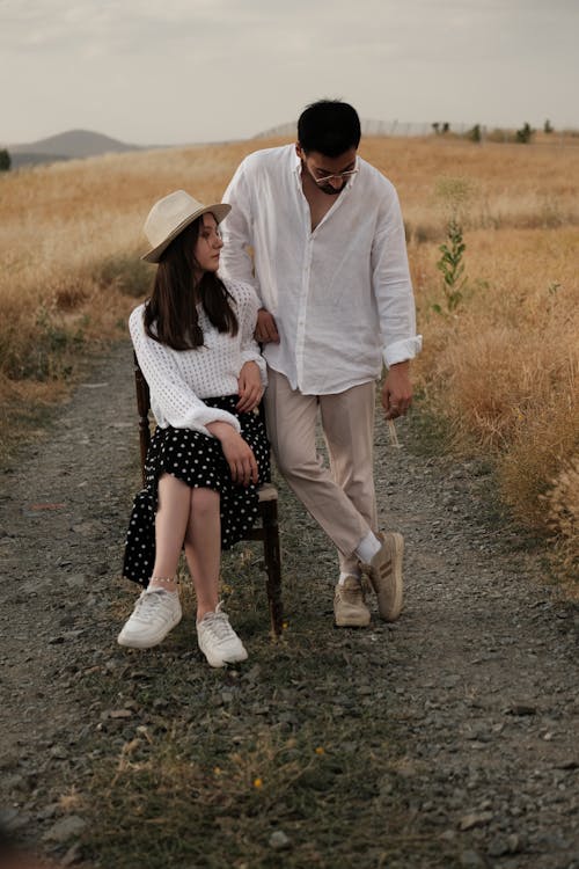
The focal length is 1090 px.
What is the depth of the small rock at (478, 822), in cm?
290.8
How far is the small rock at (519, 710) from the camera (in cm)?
357.0
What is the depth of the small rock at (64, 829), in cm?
292.6
